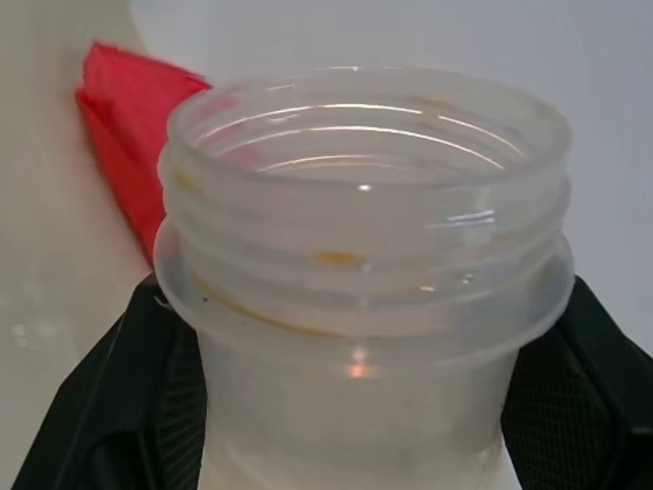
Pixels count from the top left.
> How far is the point at 530,461 from me, looking through this camera?
(A) 6 in
(B) 3 in
(B) 3 in
> In the actual world, the point at 162,286 is how far from the point at 530,461 in inches? A rough figure will do.
2 in
> What's the distance to the point at 162,286 from the camera position?
(A) 3 in
(B) 4 in
(C) 2 in
(A) 3 in
